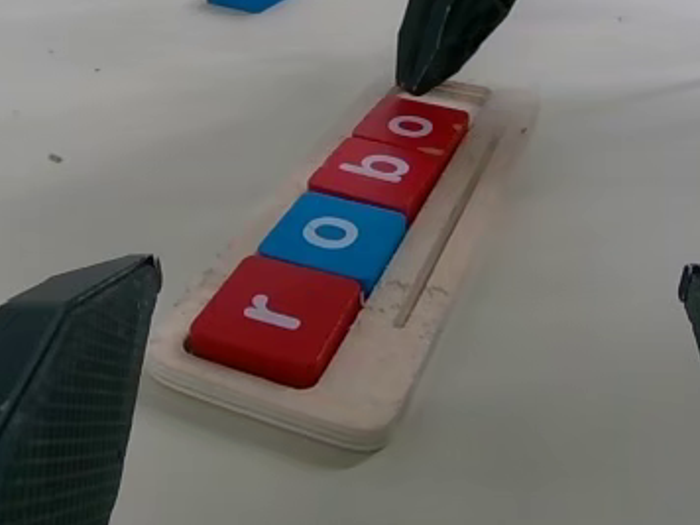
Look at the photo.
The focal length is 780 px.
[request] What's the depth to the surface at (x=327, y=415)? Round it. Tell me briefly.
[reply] Approximately 17 cm.
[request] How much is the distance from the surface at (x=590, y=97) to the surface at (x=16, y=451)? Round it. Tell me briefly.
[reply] My estimate is 28 cm.
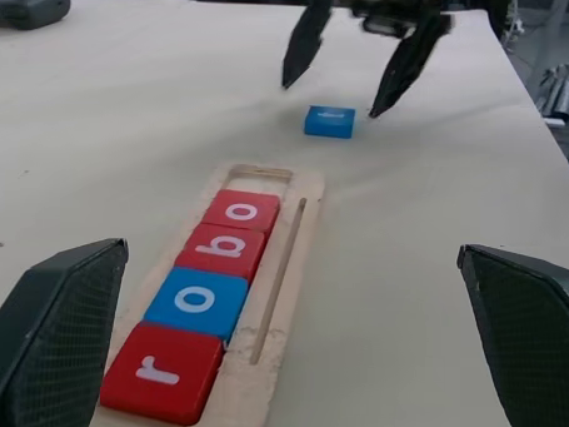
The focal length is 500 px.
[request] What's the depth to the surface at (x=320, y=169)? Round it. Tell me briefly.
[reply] Approximately 31 cm.
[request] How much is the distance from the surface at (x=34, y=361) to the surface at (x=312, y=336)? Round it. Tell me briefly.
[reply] My estimate is 14 cm.
